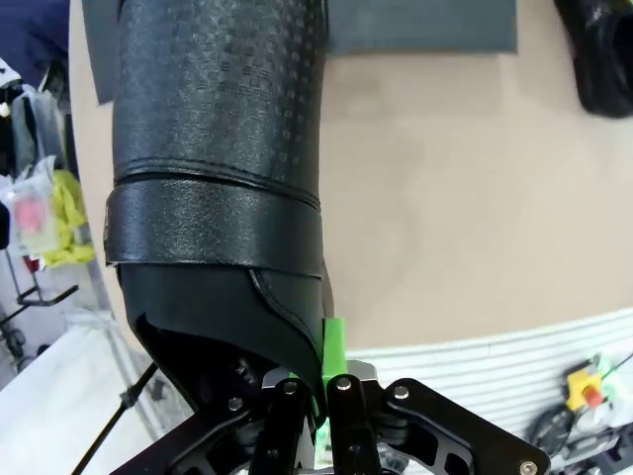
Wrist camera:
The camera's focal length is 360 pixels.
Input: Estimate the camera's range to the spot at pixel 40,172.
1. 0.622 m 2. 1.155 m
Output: 2
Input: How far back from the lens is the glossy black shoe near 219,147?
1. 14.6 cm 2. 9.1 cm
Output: 2
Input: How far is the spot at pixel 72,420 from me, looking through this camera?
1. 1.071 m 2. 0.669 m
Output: 1
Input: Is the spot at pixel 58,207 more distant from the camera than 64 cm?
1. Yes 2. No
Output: 1
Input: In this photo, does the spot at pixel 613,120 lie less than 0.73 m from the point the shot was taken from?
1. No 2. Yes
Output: 2
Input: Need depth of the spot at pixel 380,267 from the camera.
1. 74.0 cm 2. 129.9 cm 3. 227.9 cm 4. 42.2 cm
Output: 4
